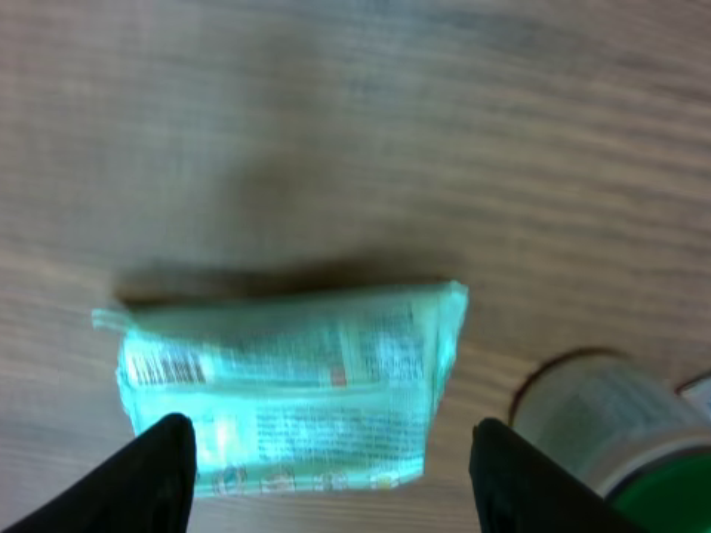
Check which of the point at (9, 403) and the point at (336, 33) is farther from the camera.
point at (9, 403)
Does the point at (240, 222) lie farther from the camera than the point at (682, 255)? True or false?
False
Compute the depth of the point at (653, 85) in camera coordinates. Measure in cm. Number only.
17.0
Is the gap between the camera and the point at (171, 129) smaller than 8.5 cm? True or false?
False
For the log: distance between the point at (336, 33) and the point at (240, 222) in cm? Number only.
7.0
